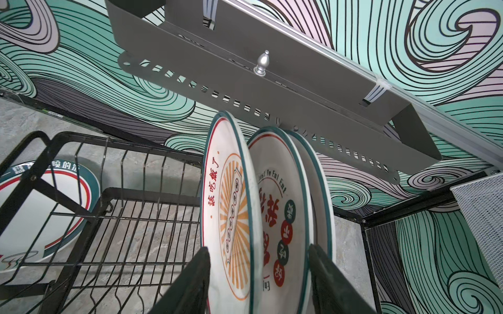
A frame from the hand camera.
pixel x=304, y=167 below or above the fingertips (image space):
Above.
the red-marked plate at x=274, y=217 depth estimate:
150 millimeters.
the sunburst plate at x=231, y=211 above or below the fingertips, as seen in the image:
Above.
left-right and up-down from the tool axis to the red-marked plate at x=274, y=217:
15 millimeters to the right; 23 millimeters down.
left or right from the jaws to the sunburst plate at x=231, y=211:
Left.
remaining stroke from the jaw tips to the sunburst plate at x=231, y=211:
56 millimeters.
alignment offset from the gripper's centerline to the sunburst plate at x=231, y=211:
23 millimeters to the left; 24 millimeters down.
